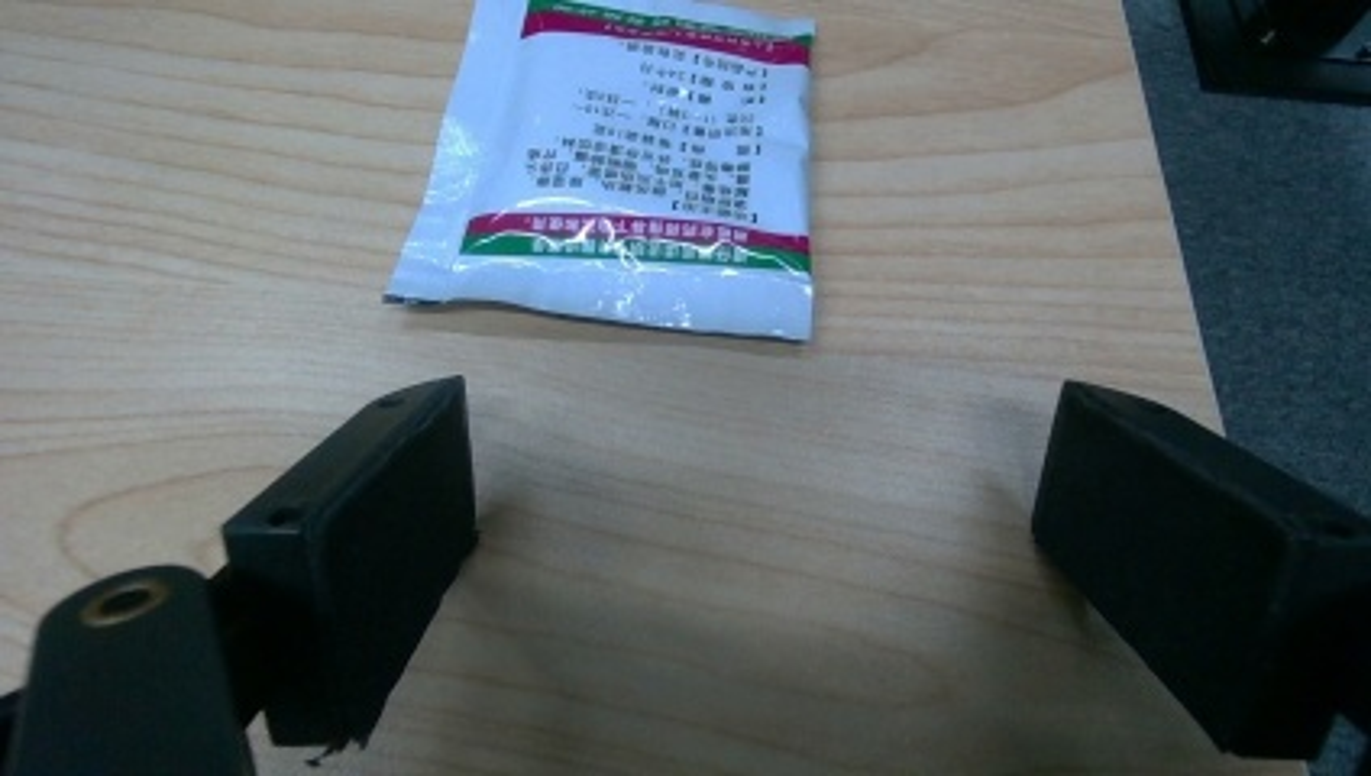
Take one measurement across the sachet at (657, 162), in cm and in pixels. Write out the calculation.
Physical size ≈ 7.0 cm
Edges: (436, 140), (806, 177)
Size in pixels = √((806 − 436)² + (177 − 140)²) = 372 px
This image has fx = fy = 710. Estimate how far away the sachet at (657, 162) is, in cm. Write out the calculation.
Distance from the camera = focal length × physical size / size in pixels = 710 × 7.0 / 372 = 13.4 cm
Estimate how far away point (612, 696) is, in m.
0.092
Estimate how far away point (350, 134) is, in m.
0.139
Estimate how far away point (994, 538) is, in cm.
10.1
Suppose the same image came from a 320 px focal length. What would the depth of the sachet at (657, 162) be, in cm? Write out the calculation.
Distance from the camera = focal length × physical size / size in pixels = 320 × 7.0 / 372 = 6.0 cm
